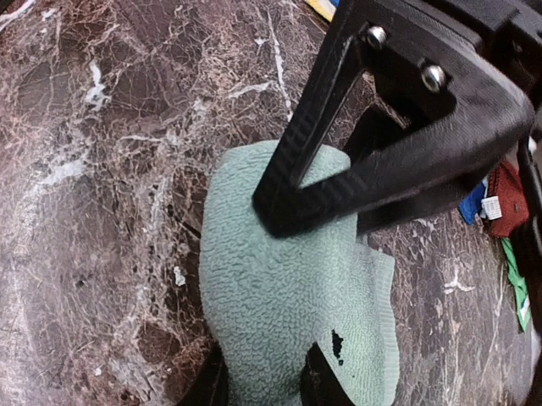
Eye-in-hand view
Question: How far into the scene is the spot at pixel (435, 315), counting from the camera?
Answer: 0.183 metres

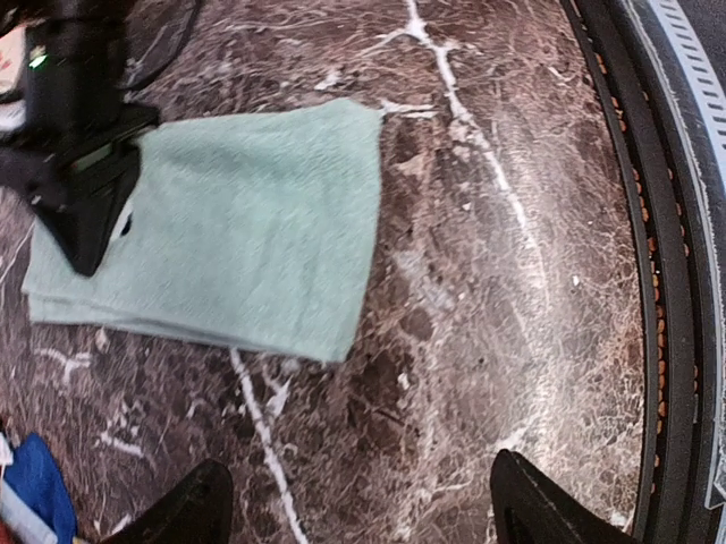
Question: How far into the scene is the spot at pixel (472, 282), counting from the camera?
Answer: 0.191 metres

